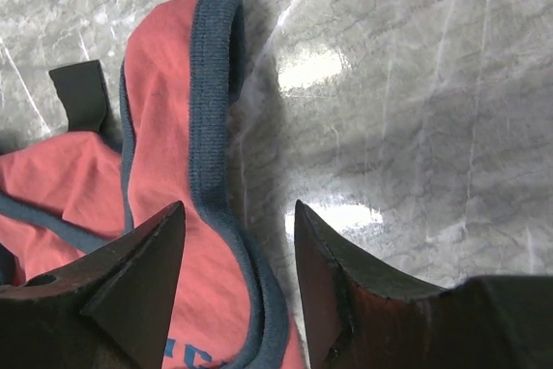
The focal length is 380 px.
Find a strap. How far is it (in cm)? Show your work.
Position in the image: (79, 81)
Opposite edges: (74, 64), (89, 129)
Apparent size = sqrt((89 - 74)^2 + (129 - 64)^2) = 67 px
True size ≈ 3.9 cm
Depth = focal length * true size / apparent size = 380 * 3.9 / 67 = 22.1 cm
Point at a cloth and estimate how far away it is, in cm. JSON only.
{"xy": [34, 207], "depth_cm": 25.1}
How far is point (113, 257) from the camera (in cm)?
9.1
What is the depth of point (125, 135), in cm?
18.5
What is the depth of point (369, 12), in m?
0.145
